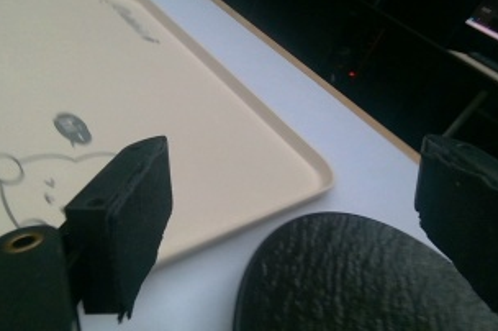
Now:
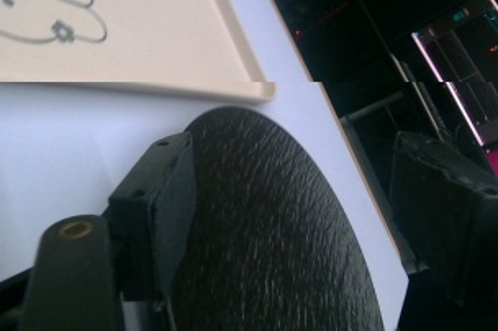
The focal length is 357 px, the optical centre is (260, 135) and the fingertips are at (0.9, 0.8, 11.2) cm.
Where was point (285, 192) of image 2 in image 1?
[385, 282]
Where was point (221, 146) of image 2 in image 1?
[291, 270]
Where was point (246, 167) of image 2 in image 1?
[327, 277]
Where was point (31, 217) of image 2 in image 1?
out of view
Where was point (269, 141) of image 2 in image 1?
[343, 236]
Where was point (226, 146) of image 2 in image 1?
[296, 267]
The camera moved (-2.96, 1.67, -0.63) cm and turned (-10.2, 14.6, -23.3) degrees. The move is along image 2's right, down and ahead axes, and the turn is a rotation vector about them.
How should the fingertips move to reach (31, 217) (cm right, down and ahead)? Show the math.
In image 1: out of view, so can't triangulate
Depth by eye: about 12.2 cm
Right of the camera = (x - centre x) * depth / focal length = (31 - 260) * 12.2 / 357 = -7.8 cm
Down from the camera = (y - centre y) * depth / focal length = (217 - 135) * 12.2 / 357 = 2.8 cm
Offset = (right, down, depth) - fingertips = (-7.8, 2.8, 12.2) - (0.9, 0.8, 11.2) = (-8.7, 2.0, 1.0) cm
Between the fingers? no
